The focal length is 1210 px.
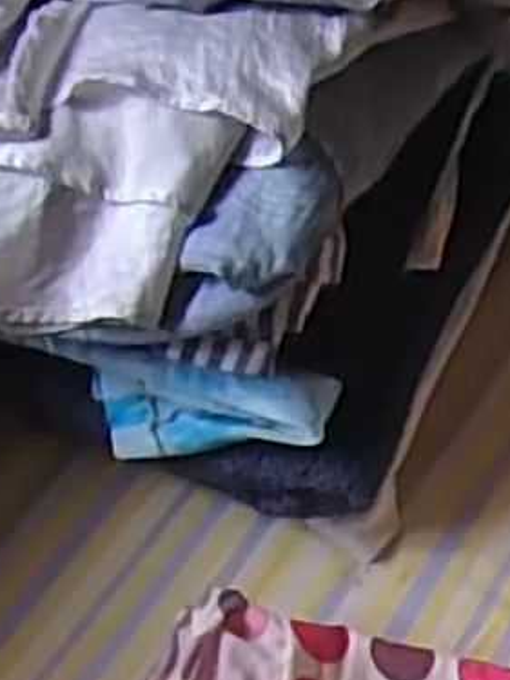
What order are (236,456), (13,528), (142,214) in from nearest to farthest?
(142,214) < (236,456) < (13,528)

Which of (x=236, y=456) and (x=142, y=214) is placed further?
(x=236, y=456)

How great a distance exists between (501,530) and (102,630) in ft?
0.739

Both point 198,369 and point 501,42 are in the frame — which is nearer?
point 198,369

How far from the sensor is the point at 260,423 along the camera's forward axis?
615mm

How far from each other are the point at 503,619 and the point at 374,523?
3.36 inches

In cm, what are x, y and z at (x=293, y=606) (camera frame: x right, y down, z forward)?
(2.1, 14.3, 64.8)

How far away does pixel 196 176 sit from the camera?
549 millimetres

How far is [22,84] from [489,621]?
1.167 feet

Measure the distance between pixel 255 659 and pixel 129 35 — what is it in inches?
12.11

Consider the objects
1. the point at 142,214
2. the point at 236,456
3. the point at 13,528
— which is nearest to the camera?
the point at 142,214

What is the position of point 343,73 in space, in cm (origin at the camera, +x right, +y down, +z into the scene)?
(4.4, -13.0, 58.8)

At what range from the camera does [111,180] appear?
58.8 cm

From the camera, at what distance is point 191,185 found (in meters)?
0.550

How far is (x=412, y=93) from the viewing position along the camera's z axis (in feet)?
2.081

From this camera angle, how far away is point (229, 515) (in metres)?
0.678

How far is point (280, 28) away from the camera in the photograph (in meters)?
0.586

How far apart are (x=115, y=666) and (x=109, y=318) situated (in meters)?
0.201

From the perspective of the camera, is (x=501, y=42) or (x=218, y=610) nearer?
(x=218, y=610)

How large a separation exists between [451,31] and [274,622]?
0.330 meters

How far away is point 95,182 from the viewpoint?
23.12 inches

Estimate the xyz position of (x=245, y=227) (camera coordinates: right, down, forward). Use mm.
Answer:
(-4, -50, 541)

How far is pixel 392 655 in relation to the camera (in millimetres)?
587
